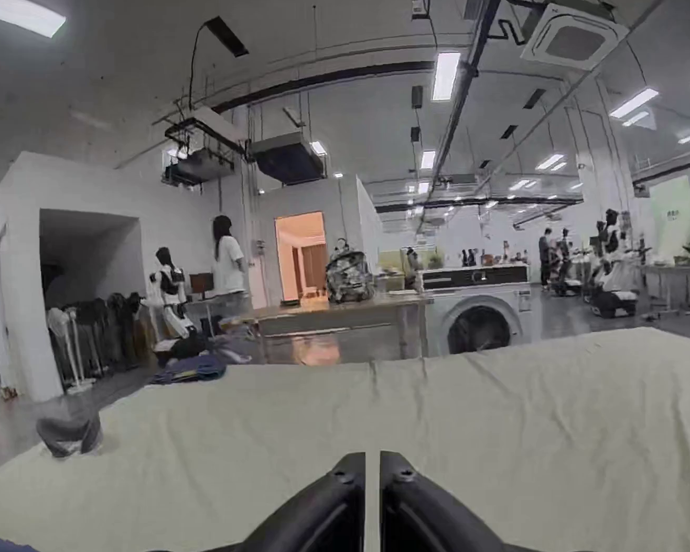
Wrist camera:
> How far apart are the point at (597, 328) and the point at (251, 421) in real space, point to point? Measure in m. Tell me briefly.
4.11 metres
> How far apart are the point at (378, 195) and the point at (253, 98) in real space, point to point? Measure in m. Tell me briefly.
5.17 metres
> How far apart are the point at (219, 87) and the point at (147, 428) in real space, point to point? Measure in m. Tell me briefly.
6.13 metres
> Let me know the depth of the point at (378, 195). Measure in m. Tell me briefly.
8.51 metres, roughly.
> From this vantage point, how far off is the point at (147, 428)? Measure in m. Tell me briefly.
Close to 0.55 metres.
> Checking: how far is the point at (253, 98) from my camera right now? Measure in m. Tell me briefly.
Maybe 3.91 metres.
